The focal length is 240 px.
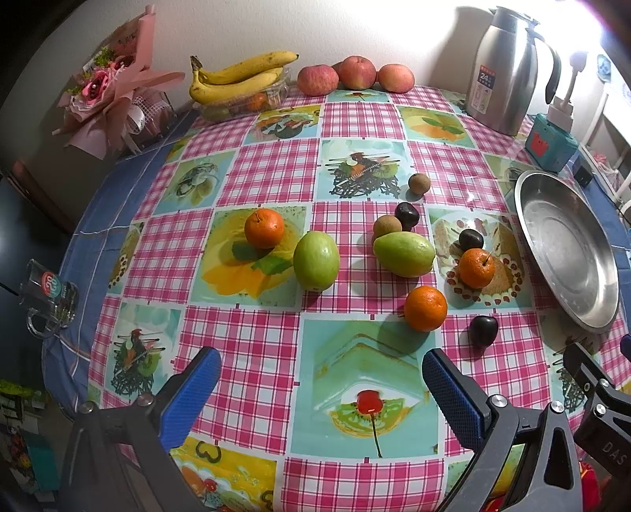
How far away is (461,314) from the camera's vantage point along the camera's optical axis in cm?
18.6

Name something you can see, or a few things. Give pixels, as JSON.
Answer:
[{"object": "glass mug", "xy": [49, 292]}, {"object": "bouquet", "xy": [107, 95]}]

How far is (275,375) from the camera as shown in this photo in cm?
18.2

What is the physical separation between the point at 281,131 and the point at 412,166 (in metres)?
0.198

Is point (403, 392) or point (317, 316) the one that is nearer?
point (403, 392)

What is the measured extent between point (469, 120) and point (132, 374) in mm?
625

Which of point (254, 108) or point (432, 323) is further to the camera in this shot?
point (254, 108)

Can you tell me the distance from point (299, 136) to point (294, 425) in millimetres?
347

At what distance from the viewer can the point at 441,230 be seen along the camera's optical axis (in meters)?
0.222

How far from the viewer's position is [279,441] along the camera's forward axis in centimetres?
15.4

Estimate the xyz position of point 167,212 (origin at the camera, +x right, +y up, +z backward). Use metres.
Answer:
(-0.209, 0.089, -0.277)

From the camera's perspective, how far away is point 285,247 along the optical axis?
0.233 meters

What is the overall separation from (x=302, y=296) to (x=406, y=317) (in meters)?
0.090

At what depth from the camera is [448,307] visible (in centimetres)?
19.0

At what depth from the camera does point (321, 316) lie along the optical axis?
201 millimetres

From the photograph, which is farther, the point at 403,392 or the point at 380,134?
the point at 380,134

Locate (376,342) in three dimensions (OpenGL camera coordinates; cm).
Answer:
(4.5, -5.2, -18.6)

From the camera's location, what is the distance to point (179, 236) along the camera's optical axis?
259 millimetres
